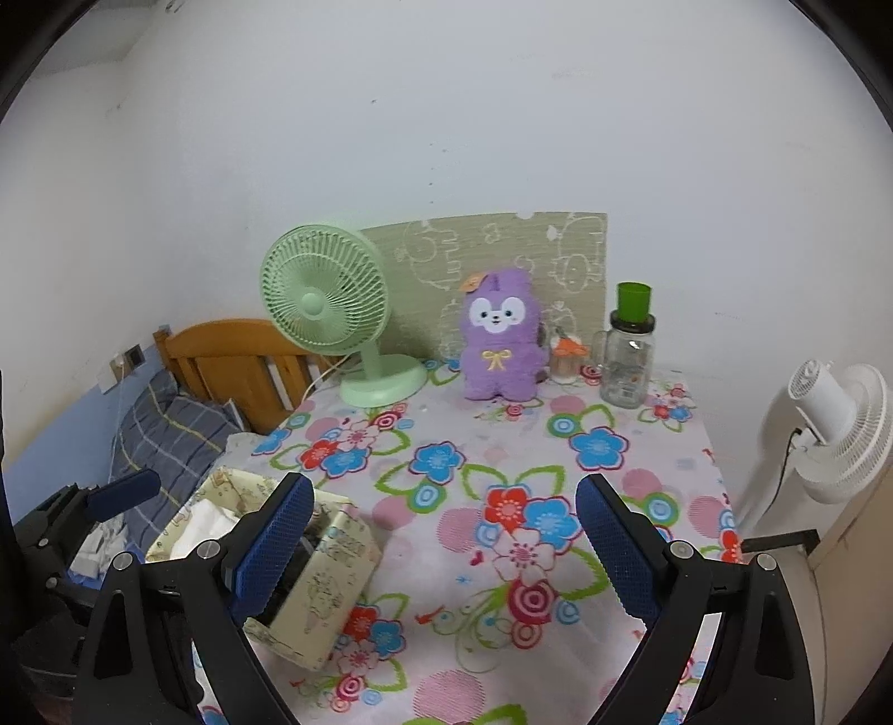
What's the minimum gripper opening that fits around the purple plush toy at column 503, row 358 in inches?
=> 4.7
